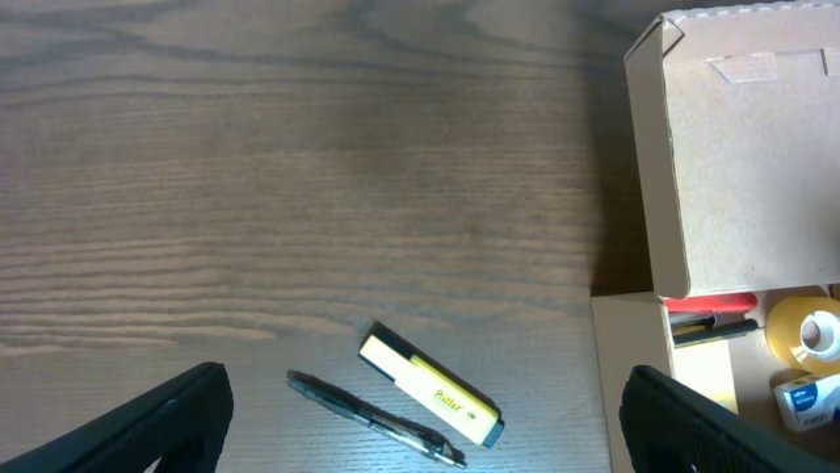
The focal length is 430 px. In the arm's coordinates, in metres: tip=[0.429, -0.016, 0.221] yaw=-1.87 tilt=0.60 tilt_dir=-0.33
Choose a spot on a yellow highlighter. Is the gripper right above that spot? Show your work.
Yellow highlighter: pixel (386, 352)
Going straight down, the gripper lands at: (415, 325)
Offset right in the picture ≈ -0.019 m
Offset up in the picture ≈ -0.019 m
Picture right, in the arm's axes = (cos(yaw), sin(yaw)) = (cos(-1.87), sin(-1.87)) = (-0.295, -0.956)
Picture up, in the arm's axes = (-sin(yaw), cos(yaw)) = (0.956, -0.295)
Move = offset right × picture right + offset up × picture up = -0.019 × (-0.295, -0.956) + (-0.019) × (0.956, -0.295) = (-0.013, 0.024) m
New position = tip + move = (0.429, -0.016) + (-0.013, 0.024) = (0.416, 0.008) m
Length of the move = √((-0.013)² + 0.024²) = 0.027 m
Lined up (within 0.02 m)? 0.027 ≥ 0.02, so no
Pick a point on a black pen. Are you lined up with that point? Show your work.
Black pen: pixel (415, 435)
Going straight down, the gripper lands at: (415, 325)
Offset right in the picture ≈ 0.001 m
Offset up in the picture ≈ -0.078 m
Picture right, in the arm's axes = (cos(yaw), sin(yaw)) = (cos(-1.87), sin(-1.87)) = (-0.295, -0.956)
Picture up, in the arm's axes = (-sin(yaw), cos(yaw)) = (0.956, -0.295)
Move = offset right × picture right + offset up × picture up = 0.001 × (-0.295, -0.956) + (-0.078) × (0.956, -0.295) = (-0.075, 0.022) m
New position = tip + move = (0.429, -0.016) + (-0.075, 0.022) = (0.354, 0.006) m
Length of the move = √((-0.075)² + 0.022²) = 0.078 m
Lined up (within 0.02 m)? 0.078 ≥ 0.02, so no
